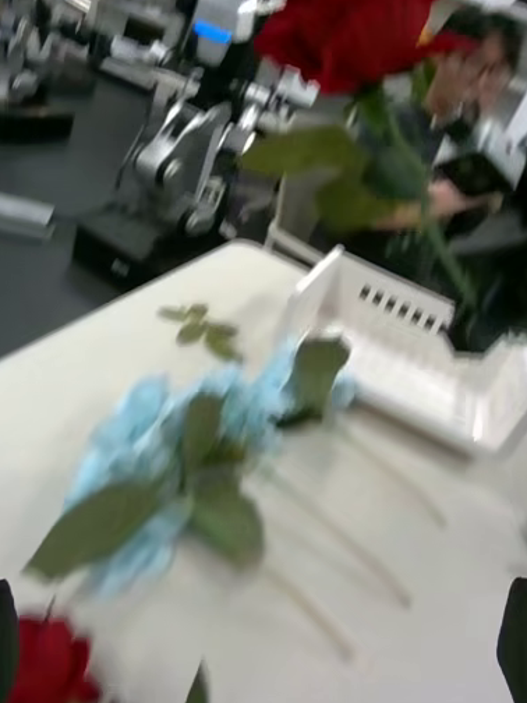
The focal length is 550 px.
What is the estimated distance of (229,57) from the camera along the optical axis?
2011 millimetres

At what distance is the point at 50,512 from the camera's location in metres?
0.485

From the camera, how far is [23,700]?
0.318 m

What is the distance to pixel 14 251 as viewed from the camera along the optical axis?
2.350 m

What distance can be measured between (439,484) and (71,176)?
3.100 meters

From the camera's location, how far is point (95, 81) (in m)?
5.334

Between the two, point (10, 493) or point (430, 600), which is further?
point (430, 600)

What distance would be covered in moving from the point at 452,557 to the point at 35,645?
438 millimetres

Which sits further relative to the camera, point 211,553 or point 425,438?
point 425,438

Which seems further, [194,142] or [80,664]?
[194,142]

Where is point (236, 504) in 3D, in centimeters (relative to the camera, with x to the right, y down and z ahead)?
(-2.7, 15.3, 55.5)

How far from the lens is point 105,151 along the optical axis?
3.797 meters

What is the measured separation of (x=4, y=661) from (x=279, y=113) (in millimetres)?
3116

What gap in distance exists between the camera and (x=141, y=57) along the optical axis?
210.9cm

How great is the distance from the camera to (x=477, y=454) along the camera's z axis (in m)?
0.755

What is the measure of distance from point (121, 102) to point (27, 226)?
3.268 m

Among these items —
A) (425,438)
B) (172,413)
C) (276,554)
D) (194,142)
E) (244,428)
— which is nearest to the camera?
(172,413)

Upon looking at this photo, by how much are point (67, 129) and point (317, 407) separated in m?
3.835

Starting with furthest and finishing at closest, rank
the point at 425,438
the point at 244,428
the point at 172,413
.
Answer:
1. the point at 425,438
2. the point at 244,428
3. the point at 172,413

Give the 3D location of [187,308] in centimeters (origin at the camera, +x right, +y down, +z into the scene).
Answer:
(-12.0, -6.8, 86.0)

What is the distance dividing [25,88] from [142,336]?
3.472m

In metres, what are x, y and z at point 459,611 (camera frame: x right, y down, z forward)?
(0.191, 0.254, 0.543)

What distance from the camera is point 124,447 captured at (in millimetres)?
429
